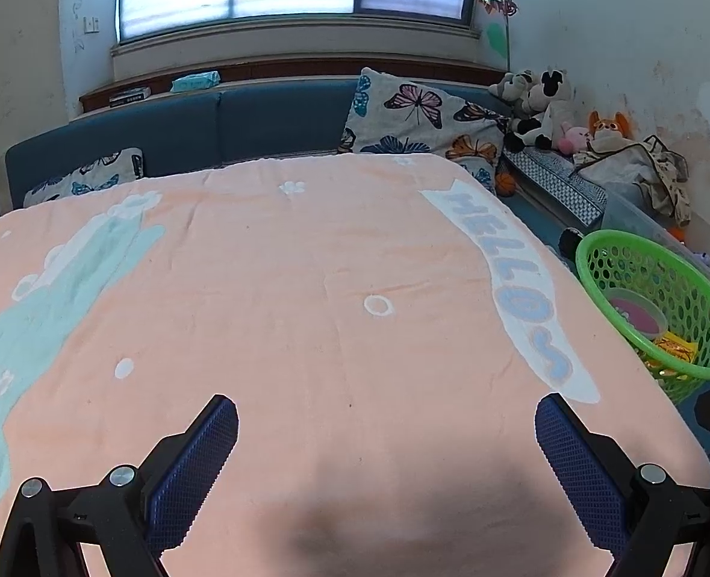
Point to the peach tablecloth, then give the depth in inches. 295,276, 14.0 in
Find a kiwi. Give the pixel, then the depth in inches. I don't see any kiwi in this image.
